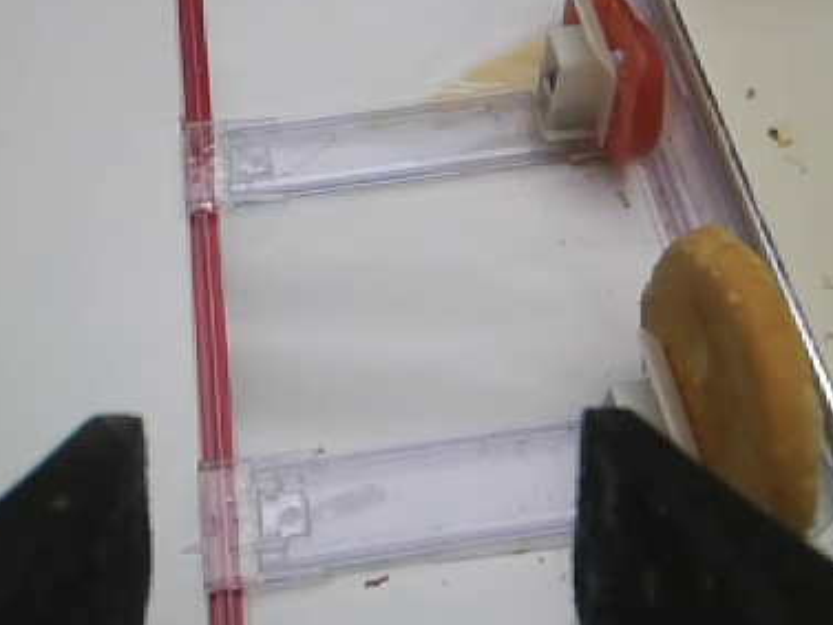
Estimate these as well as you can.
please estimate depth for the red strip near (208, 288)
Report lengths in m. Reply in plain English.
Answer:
That's 0.379 meters.
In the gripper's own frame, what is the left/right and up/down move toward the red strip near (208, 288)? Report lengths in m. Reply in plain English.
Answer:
The gripper should go 0.050 meters left and 0.084 meters down.
